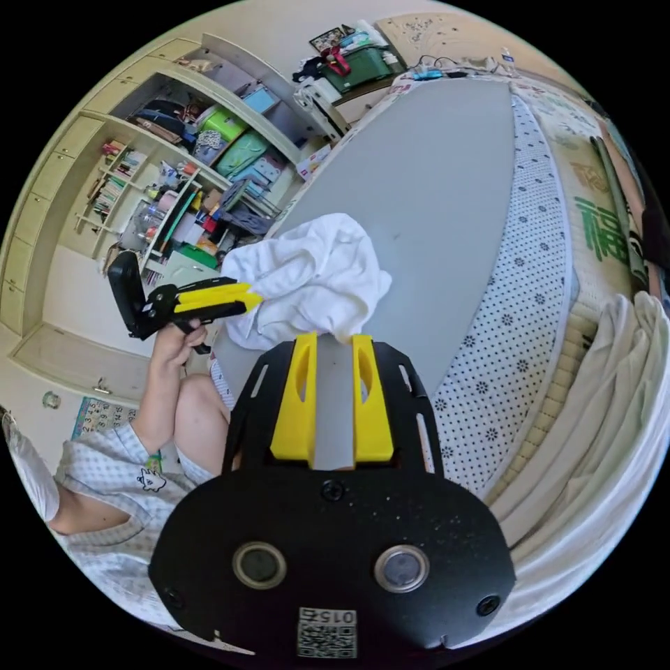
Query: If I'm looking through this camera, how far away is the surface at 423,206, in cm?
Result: 26.8 centimeters
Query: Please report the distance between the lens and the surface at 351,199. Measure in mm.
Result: 380 millimeters
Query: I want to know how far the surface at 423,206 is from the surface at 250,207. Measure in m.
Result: 2.700 meters
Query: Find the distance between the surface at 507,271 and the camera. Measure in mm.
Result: 177 millimeters
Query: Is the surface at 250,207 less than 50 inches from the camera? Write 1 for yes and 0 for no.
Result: 0
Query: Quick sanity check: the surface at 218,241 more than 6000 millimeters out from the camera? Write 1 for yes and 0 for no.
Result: 0
